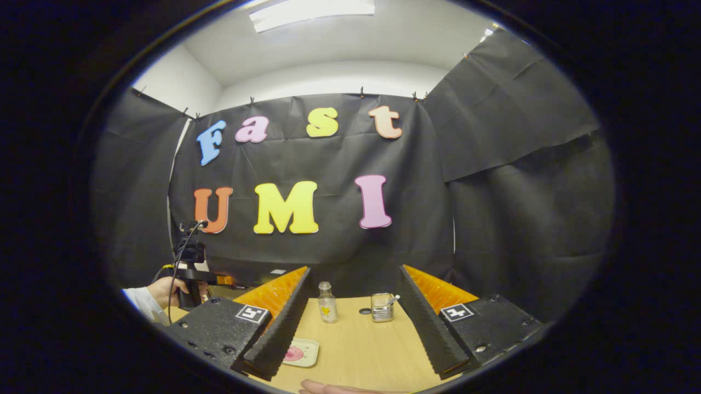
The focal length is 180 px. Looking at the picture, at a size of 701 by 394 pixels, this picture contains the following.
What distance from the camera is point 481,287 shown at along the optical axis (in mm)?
561

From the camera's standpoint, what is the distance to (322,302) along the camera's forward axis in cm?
48.9

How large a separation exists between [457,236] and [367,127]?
0.855 m

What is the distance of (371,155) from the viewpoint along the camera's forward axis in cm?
92.2

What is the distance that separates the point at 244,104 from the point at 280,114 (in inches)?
14.65

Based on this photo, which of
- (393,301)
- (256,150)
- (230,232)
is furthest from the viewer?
(256,150)

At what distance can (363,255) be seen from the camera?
830 mm

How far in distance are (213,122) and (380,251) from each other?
1496 millimetres

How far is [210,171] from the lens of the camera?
0.817m

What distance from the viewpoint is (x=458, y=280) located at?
0.729 meters

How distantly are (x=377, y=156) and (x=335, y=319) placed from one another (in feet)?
2.912

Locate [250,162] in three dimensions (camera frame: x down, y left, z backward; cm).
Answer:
(-24.1, 57.8, -86.0)

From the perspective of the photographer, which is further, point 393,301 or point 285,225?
point 285,225

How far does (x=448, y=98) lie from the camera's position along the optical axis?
762 millimetres

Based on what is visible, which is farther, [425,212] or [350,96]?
[350,96]

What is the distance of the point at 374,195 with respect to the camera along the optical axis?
0.878 metres

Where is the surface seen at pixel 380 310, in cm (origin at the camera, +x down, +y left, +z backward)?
(43.3, -9.9, -49.2)
